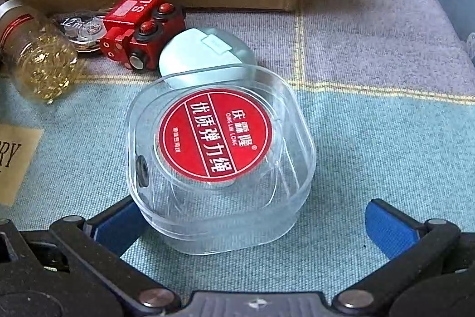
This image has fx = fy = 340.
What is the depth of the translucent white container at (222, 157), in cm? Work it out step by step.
Actual size ≈ 6.9 cm
Edges: (127, 174), (313, 144)
Apparent size = √((313 - 127)² + (174 - 144)²) = 188 px
Depth = focal length × actual size / apparent size = 340 × 6.9 / 188 = 12.5 cm
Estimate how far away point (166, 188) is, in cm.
11.3
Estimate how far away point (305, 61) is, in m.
0.212
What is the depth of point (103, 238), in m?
0.093
